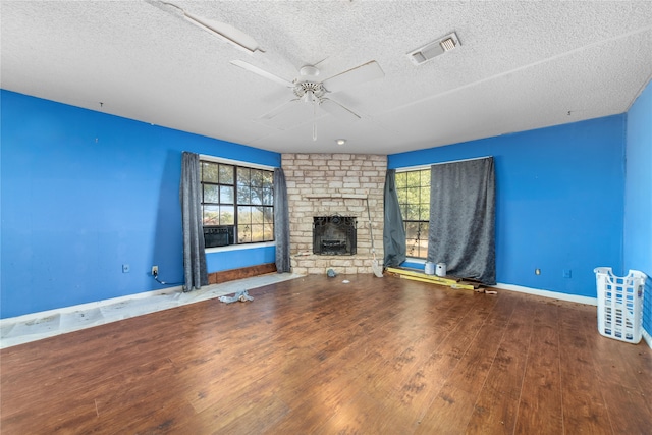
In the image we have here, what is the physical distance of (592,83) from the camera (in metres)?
2.39

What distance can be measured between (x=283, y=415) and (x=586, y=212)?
439 centimetres

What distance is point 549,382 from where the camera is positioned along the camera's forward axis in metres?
1.81

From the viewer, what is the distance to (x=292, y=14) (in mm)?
1582

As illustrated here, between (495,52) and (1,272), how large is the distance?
16.7 feet

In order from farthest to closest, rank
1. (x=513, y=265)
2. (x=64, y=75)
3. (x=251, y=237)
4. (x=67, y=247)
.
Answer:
1. (x=251, y=237)
2. (x=513, y=265)
3. (x=67, y=247)
4. (x=64, y=75)

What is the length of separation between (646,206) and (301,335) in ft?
11.7

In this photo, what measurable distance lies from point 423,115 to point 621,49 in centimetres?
167

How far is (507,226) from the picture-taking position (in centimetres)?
403

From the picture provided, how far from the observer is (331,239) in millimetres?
5500

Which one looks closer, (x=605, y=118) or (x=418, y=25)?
(x=418, y=25)

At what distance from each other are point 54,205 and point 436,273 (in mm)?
5533

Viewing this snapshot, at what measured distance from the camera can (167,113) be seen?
3.24 metres

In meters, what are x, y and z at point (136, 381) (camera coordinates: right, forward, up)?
(-1.38, 1.82, -1.19)

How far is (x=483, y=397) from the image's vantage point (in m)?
1.65

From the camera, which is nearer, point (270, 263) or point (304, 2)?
point (304, 2)

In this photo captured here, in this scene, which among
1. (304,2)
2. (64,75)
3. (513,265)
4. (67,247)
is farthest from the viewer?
(513,265)

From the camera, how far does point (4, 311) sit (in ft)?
8.69

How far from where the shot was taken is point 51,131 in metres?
2.89

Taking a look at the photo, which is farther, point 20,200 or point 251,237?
point 251,237

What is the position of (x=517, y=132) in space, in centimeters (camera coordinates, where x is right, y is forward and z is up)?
(297, 392, 132)

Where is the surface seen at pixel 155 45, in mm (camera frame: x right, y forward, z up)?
(-1282, 1891, 1294)

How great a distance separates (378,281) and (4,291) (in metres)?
4.73
